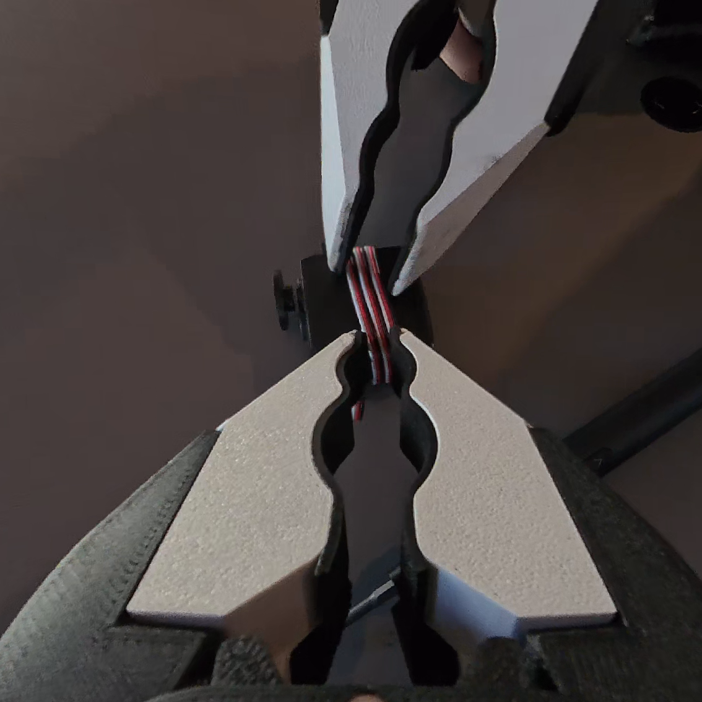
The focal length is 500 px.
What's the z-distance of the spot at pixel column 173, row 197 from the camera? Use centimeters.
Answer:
20.9 centimeters
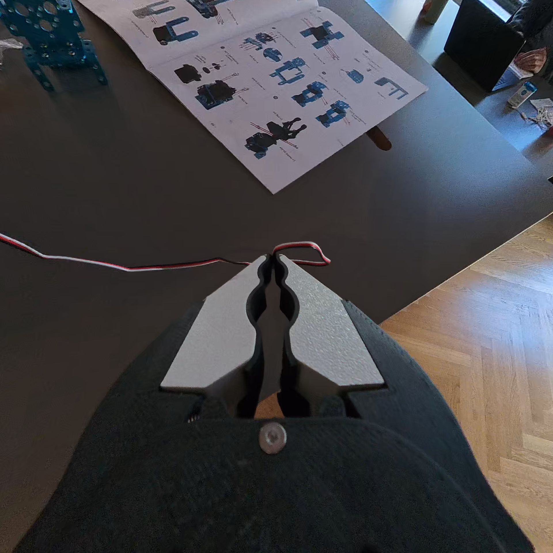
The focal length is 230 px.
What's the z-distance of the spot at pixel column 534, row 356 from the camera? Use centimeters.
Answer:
134.9 centimeters
